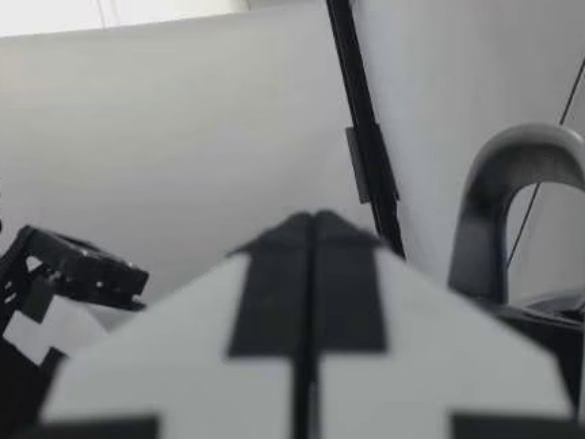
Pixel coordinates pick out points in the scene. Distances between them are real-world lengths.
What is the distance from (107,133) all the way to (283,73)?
23.3 cm

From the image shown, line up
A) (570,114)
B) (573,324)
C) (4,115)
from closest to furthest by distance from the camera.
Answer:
(573,324) → (570,114) → (4,115)

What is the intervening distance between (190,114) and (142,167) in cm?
8.8

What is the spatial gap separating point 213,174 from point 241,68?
0.456ft

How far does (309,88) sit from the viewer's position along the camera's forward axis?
1.101 meters

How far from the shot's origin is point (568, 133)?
0.287 m

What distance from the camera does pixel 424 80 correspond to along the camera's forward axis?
78.5 cm

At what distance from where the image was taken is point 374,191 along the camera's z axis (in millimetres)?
886

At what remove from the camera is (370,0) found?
2.788 ft

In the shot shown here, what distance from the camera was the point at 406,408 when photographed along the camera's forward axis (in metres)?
0.068

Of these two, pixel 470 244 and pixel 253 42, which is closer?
pixel 470 244

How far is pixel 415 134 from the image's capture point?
0.822 meters

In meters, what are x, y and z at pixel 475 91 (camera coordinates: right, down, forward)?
(0.151, -0.106, 0.714)

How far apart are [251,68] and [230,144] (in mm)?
101

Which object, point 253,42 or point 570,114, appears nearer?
point 570,114

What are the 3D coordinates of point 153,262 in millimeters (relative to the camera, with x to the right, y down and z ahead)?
(-167, 51, 1039)

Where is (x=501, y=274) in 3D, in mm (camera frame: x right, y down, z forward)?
(86, 23, 355)

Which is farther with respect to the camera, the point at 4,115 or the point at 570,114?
the point at 4,115

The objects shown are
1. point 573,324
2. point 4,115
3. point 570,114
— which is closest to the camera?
point 573,324

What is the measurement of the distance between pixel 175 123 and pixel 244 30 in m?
0.150

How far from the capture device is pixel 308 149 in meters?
1.093

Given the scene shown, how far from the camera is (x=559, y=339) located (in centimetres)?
32.8
